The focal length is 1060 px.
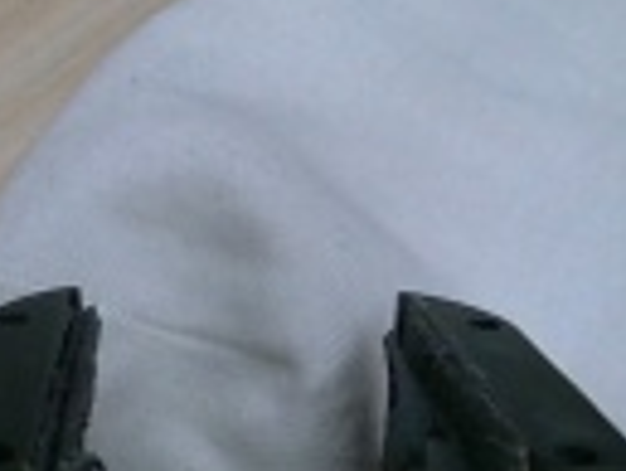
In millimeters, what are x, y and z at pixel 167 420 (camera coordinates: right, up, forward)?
(-14, -17, 96)

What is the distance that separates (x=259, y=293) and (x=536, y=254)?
0.037m

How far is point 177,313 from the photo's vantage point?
103 millimetres

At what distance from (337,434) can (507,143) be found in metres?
0.054

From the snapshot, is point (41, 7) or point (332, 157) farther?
point (41, 7)

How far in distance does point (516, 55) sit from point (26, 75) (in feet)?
0.219

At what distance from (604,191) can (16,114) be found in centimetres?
7.5

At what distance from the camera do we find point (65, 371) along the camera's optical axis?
0.083 m

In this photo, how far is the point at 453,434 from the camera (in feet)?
0.279

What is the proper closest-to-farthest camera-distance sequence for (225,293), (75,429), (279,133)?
(75,429), (225,293), (279,133)

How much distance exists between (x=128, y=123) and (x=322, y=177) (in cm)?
2.3

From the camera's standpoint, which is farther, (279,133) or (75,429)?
(279,133)

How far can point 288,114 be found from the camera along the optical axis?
0.423 feet

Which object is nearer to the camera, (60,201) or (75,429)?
(75,429)

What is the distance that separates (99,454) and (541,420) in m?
0.040

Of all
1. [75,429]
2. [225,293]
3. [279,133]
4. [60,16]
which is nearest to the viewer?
[75,429]

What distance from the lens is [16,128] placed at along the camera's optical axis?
0.138 metres

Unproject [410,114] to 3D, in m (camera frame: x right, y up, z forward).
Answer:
(0.011, 0.015, 0.137)

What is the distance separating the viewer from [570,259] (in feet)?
0.416

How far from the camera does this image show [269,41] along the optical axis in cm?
13.7

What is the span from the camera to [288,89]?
132 millimetres

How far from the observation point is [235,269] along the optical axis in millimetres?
106

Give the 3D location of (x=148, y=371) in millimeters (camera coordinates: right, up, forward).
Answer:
(-16, -13, 99)
